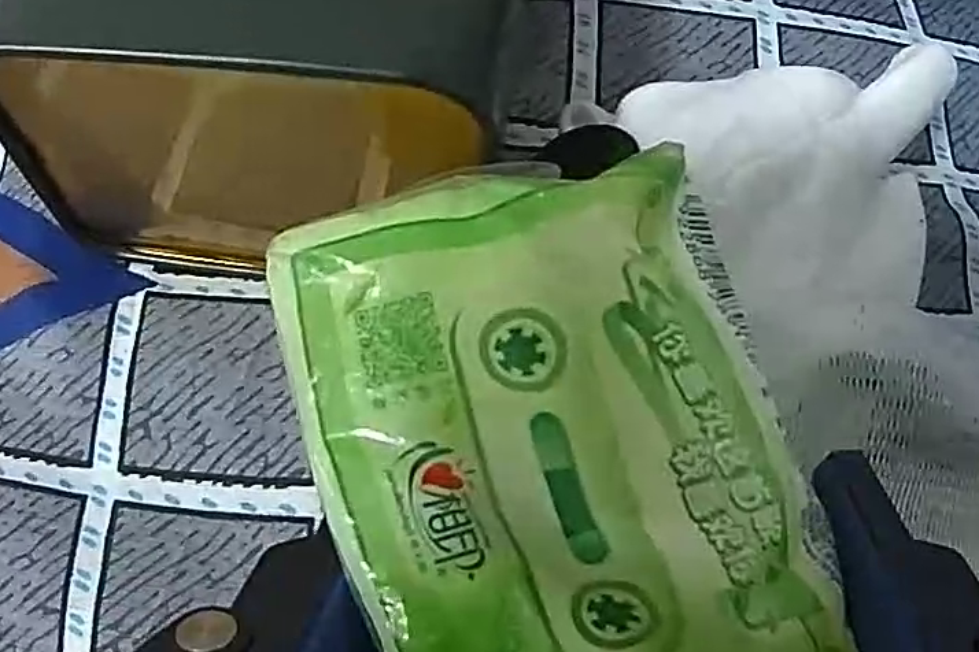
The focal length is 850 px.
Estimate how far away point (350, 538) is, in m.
0.085
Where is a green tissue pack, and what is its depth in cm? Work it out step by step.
Location: (560, 485)
Endpoints: (341, 553), (768, 401)
Size in pixels = √((768 - 341)² + (553 - 401)²) = 453 px
Real size ≈ 5.1 cm
Distance from the camera = focal length × real size / size in pixels = 850 × 5.1 / 453 = 9.6 cm
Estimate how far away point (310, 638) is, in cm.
7.5
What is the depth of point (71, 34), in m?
0.090
